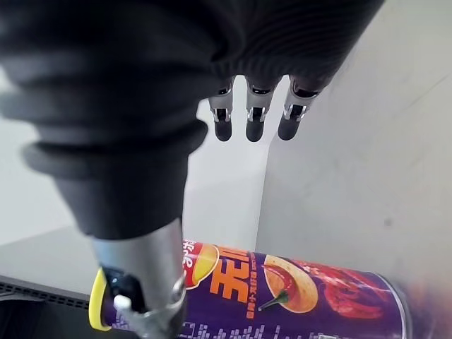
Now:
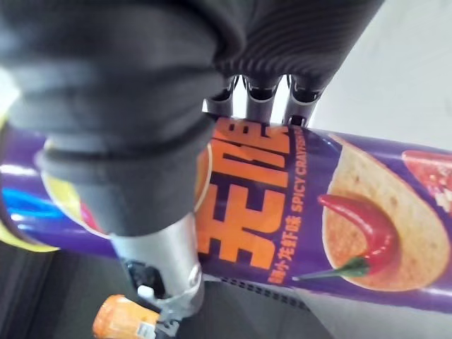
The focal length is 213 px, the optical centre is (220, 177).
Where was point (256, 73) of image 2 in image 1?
on the gripper
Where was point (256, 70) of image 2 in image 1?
on the gripper
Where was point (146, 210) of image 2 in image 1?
on the gripper
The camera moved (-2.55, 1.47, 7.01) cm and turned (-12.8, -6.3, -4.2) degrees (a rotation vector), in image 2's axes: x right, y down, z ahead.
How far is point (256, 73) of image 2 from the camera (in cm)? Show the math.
Same point in image 1: it moves with the camera, so can't triangulate
Depth by eye ~ 7.3 cm
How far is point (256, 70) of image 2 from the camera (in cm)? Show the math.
Same point in image 1: it moves with the camera, so can't triangulate
Depth by eye ~ 7.0 cm
